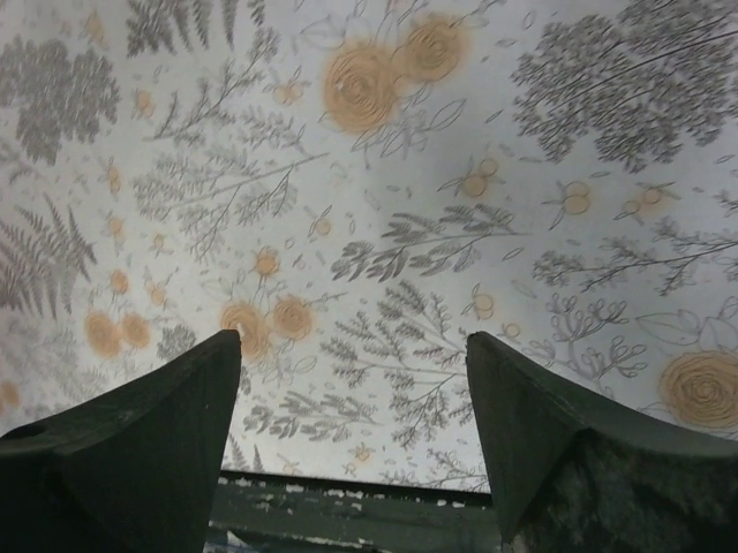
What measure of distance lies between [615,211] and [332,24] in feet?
0.544

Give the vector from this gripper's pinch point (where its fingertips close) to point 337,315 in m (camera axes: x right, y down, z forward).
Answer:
(-0.014, 0.003, 0.150)

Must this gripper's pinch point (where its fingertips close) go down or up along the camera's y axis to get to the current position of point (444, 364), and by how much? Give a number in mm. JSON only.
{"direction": "down", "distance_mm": 29}

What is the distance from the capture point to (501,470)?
0.385ft

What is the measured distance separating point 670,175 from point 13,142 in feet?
1.455

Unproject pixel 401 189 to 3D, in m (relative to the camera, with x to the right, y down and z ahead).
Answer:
(0.017, -0.046, 0.263)

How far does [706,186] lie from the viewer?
21.0cm

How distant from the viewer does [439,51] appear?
23.8cm

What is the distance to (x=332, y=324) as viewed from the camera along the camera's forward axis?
30.2 cm

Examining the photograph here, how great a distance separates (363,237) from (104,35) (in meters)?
0.219

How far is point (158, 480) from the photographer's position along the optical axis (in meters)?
0.089

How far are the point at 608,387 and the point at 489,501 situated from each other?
0.100 metres

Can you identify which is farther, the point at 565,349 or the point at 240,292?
the point at 240,292

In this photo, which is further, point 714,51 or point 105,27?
point 105,27

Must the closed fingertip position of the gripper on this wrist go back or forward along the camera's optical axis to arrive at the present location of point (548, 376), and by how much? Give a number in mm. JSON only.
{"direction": "back", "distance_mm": 41}

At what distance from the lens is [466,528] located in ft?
0.986

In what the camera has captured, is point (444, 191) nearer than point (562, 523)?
No

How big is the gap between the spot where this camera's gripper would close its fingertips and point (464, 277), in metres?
0.126

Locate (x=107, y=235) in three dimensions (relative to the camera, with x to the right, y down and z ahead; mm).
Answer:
(-193, -30, 362)

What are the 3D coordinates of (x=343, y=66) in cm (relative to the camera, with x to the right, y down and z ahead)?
(-1.4, -10.9, 25.9)

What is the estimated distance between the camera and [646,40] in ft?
0.674

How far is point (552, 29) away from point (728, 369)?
169 mm

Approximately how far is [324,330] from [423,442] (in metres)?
0.090

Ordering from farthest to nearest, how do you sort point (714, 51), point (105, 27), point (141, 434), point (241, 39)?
point (105, 27) → point (241, 39) → point (714, 51) → point (141, 434)

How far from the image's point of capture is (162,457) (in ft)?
0.297

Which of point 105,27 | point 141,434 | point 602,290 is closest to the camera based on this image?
point 141,434

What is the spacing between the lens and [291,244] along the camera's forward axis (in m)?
0.299
